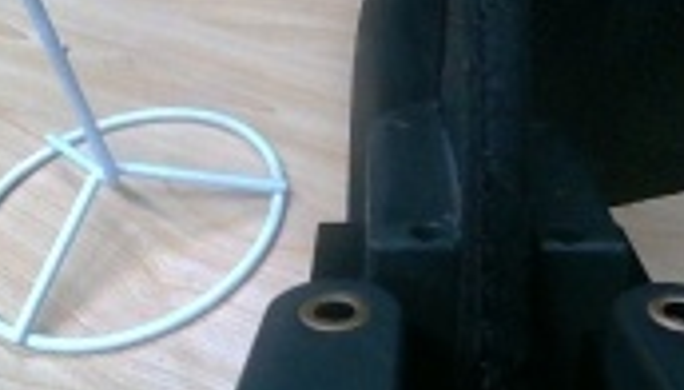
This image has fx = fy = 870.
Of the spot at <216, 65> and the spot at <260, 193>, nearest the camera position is the spot at <260, 193>.
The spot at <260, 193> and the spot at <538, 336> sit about 29.4 cm from each other.
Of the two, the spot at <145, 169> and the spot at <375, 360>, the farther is the spot at <145, 169>.
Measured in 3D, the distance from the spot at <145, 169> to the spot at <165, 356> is 8.2 cm.
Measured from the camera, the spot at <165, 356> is 31.6 cm away.
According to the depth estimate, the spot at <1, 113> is 44.6 cm from the camera.
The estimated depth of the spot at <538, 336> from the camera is 8.1 cm.
